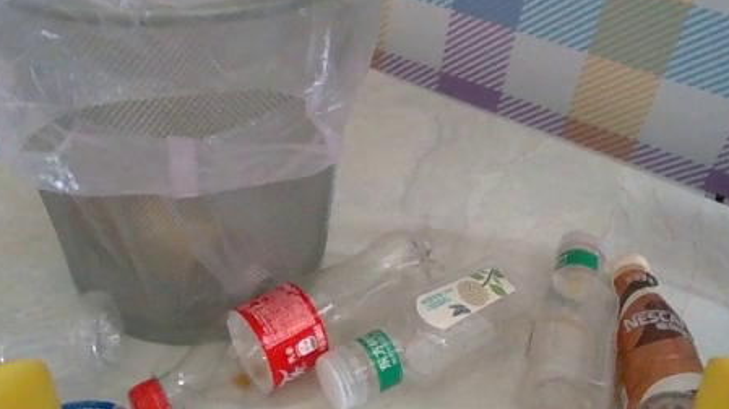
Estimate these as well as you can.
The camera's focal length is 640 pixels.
Question: If I drag the brown Nescafe bottle at pixel (653,346) straight toward the red-labelled bottle at pixel (286,333), which way does it move in the image, right or left?
Answer: left

Question: Viewing this image upside down (turned, not mirrored), which side of the brown Nescafe bottle at pixel (653,346) is the red-labelled bottle at pixel (286,333) on, left or right?
Answer: right

